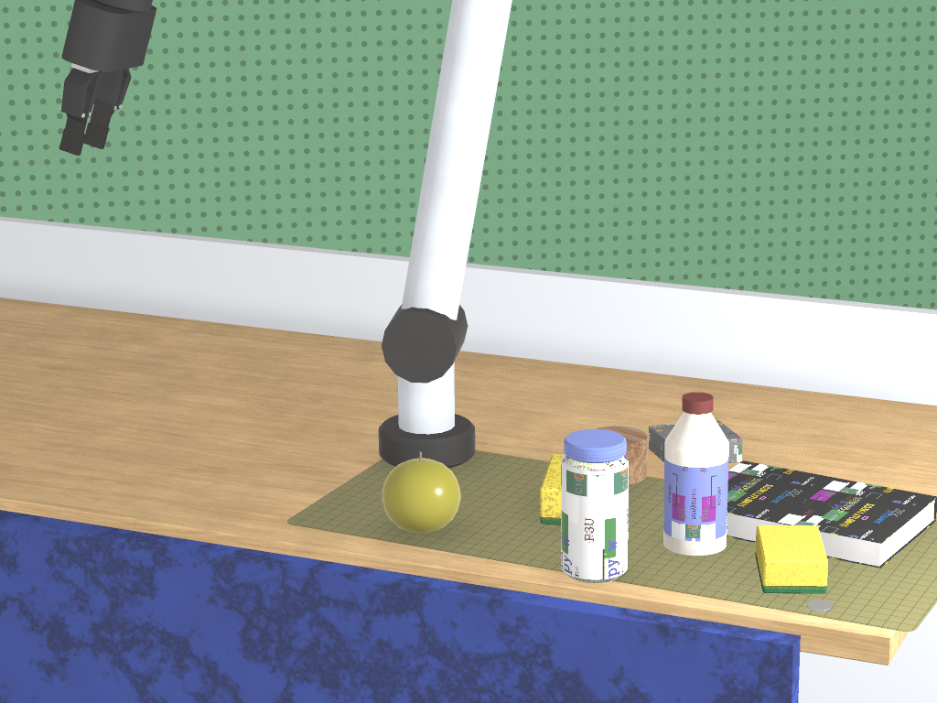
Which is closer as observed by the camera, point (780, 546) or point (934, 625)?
point (780, 546)

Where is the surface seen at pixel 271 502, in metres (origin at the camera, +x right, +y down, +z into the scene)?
(-0.205, 0.157, 2.418)

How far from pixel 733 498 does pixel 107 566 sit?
69.5cm

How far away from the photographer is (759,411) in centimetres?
268.7

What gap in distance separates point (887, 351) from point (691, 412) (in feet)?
1.803

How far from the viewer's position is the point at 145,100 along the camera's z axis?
4.614 meters

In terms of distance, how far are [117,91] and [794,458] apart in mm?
835

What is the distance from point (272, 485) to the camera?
246.6cm

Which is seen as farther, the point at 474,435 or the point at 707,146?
the point at 707,146

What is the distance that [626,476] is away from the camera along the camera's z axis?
2.180 metres

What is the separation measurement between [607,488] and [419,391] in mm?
389

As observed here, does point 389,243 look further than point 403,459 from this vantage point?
Yes

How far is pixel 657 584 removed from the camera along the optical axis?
2.194 m

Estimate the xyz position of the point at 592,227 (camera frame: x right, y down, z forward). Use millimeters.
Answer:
(258, -258, 4836)

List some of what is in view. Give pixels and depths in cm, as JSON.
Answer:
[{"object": "book", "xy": [828, 506], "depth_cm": 231.3}, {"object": "jar", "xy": [594, 505], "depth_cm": 216.9}]

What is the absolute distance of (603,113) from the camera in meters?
4.769

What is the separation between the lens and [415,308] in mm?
2473

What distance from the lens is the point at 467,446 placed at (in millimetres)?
2518
